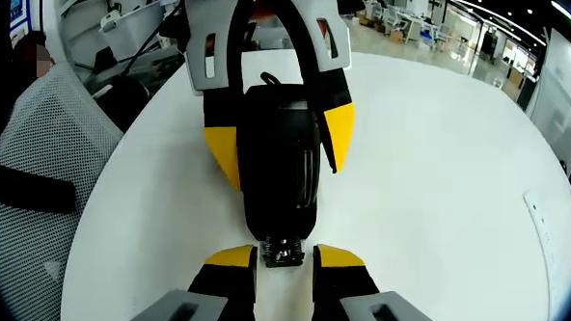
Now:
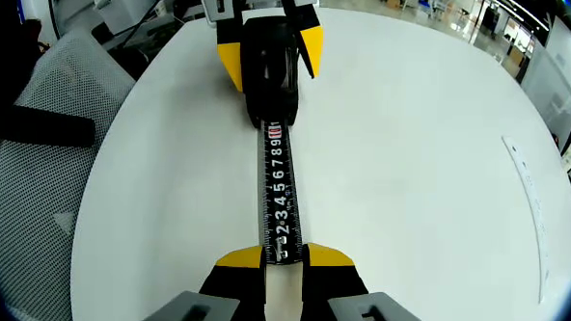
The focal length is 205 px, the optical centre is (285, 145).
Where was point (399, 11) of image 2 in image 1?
[402, 44]
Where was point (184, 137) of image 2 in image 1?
[175, 232]
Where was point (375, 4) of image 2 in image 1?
[378, 38]
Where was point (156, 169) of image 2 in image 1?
[144, 267]
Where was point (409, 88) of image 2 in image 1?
[439, 158]
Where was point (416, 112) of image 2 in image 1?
[448, 191]
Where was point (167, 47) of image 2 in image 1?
[162, 92]
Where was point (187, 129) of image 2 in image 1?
[178, 221]
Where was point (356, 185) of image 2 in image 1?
hidden
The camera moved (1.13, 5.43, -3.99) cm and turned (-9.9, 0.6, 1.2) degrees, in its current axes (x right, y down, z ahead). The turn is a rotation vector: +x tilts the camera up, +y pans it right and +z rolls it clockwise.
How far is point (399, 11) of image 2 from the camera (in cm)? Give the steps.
Same point in image 1: (402, 44)
Lens distortion: too large to triangulate
Depth ≈ 286.1 cm
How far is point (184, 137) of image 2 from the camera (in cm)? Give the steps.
Same point in image 1: (175, 232)
Lens distortion: too large to triangulate
Depth ≈ 18.3 cm
